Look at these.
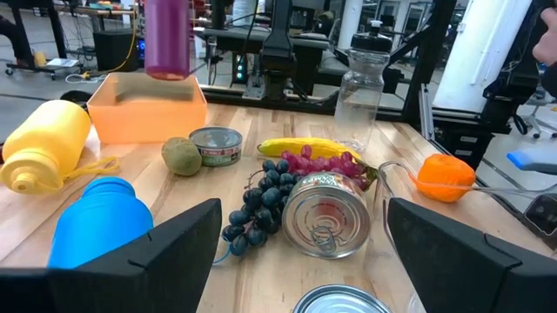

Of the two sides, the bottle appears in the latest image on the left.
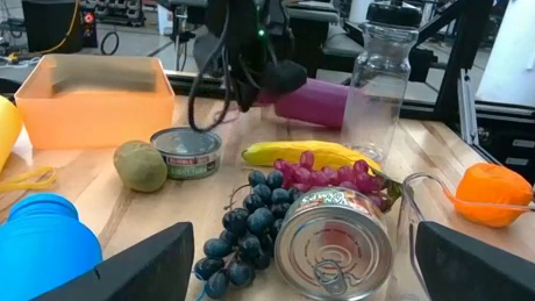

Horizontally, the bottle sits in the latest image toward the right.
